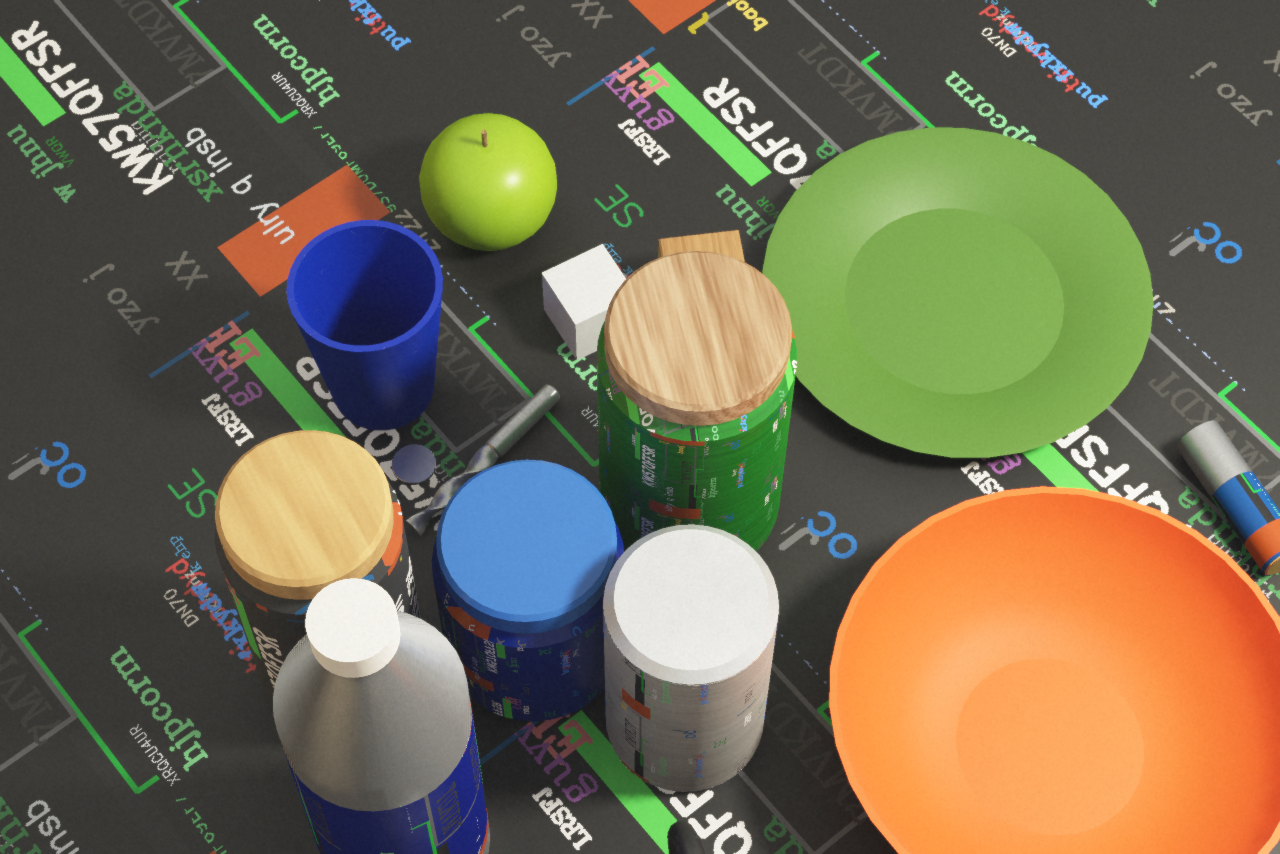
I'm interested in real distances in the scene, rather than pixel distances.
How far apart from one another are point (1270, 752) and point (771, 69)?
0.41 meters

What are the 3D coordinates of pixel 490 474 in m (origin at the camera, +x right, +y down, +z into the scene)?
(-0.059, 0.019, 0.933)

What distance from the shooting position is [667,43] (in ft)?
3.82

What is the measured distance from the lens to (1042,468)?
105.1cm

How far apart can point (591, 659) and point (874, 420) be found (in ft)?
0.60

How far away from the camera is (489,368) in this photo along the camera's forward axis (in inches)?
42.31

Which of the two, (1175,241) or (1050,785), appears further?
(1175,241)

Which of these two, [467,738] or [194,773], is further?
[194,773]

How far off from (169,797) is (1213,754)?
430mm

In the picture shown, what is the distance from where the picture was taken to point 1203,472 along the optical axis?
103.4 centimetres

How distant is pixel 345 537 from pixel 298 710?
0.08 meters

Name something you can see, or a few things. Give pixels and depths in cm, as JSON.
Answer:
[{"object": "block", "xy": [581, 297], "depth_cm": 105.6}]

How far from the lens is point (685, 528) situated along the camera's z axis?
2.955 feet

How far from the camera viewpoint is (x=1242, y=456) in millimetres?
1054

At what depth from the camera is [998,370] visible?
3.513 feet

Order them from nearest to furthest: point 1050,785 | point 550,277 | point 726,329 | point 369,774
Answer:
point 369,774 → point 726,329 → point 1050,785 → point 550,277

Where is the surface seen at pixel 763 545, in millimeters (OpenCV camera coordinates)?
(54, 52, 1032)

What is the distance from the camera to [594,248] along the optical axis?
3.507 feet
